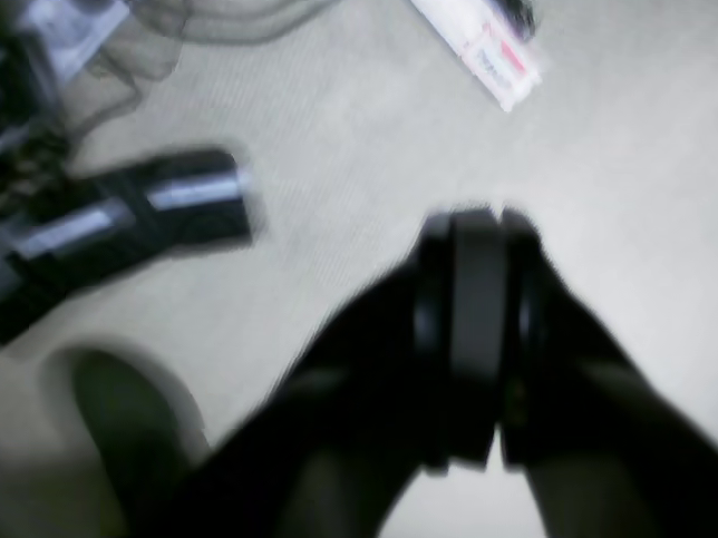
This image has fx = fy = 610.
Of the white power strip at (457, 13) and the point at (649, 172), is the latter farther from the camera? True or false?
True
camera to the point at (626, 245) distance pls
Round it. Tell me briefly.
Approximately 90 centimeters.
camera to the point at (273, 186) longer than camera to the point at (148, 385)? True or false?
False
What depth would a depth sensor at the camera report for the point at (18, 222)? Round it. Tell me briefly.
About 74 centimeters.
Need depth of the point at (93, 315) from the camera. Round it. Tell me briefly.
Estimated at 84 centimeters.
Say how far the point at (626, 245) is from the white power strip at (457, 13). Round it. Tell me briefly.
I'd say 45 centimeters.
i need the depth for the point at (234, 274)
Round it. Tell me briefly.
About 83 centimeters.
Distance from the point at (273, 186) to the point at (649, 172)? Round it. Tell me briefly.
Roughly 53 centimeters in a straight line.
